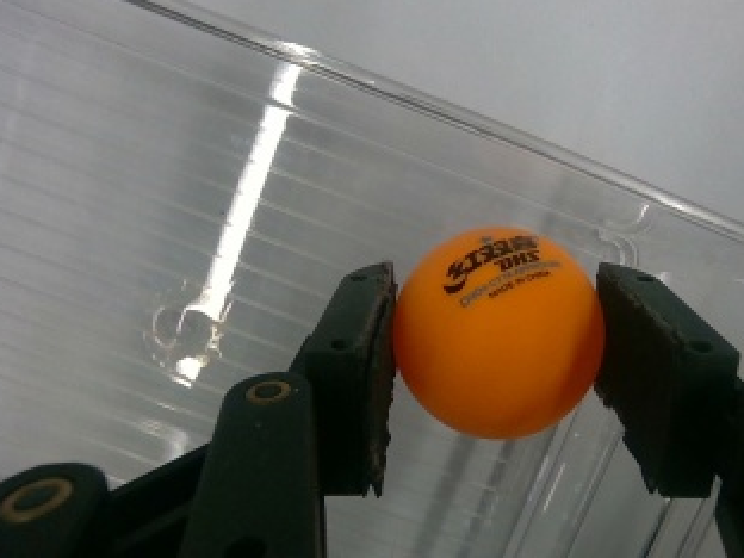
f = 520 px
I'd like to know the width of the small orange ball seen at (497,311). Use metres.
~0.03 metres
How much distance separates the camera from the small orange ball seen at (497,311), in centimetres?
~8 centimetres
